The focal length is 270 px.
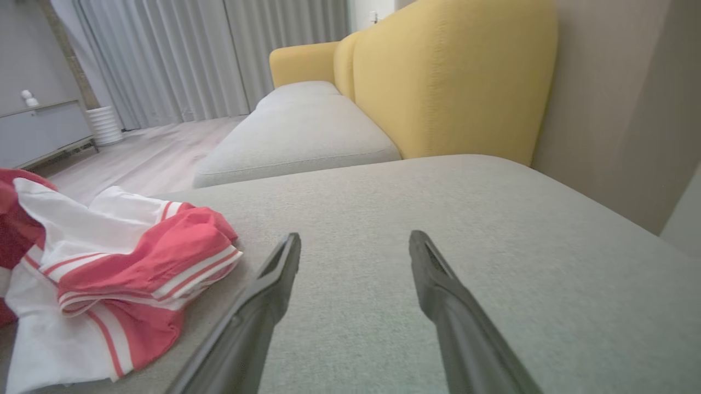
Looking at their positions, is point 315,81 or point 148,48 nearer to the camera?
point 315,81

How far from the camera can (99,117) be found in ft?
8.622

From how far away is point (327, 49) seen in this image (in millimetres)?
2537

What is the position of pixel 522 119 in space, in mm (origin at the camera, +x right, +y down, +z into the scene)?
(400, -232, 621)

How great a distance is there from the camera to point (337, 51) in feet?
6.746

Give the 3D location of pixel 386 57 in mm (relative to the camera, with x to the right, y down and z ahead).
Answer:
(111, -500, 827)

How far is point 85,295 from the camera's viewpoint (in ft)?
0.621

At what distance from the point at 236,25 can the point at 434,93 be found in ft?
11.554

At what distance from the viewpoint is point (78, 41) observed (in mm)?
2741

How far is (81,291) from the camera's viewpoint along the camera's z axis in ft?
0.602

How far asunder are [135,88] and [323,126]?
3.747 meters

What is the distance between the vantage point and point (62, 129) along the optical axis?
2.159 m

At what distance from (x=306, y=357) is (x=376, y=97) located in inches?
38.79

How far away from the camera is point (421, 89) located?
60.7 centimetres

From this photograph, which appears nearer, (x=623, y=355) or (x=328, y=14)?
(x=623, y=355)

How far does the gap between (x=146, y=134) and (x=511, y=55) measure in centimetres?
378.8

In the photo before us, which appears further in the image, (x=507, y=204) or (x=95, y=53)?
(x=95, y=53)
